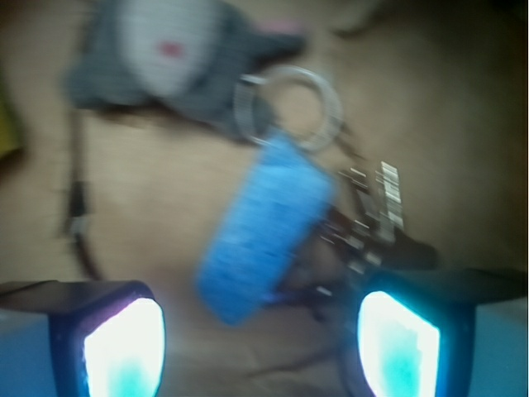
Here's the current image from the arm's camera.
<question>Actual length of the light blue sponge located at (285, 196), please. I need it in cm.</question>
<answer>6.6 cm</answer>
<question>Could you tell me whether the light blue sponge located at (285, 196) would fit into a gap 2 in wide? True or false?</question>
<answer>True</answer>
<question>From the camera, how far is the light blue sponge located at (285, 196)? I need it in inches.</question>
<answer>3.7 in</answer>
